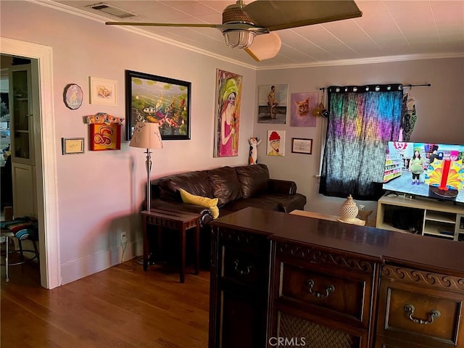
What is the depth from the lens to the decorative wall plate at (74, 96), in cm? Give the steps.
Edges: (73, 83), (73, 110)
Physical size parallel to the image plane ≈ 24.5 cm
Apparent size = 110 - 83 = 27 px
Focal length ≈ 360 px
Depth = focal length * physical size / apparent size = 360 * 24.5 / 27 = 326.7 cm
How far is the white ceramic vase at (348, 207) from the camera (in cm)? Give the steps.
Edges: (350, 194), (347, 221)
Physical size parallel to the image plane ≈ 26.9 cm
Apparent size = sqrt((350 - 347)^2 + (221 - 194)^2) = 27 px
Depth = focal length * physical size / apparent size = 360 * 26.9 / 27 = 358.7 cm
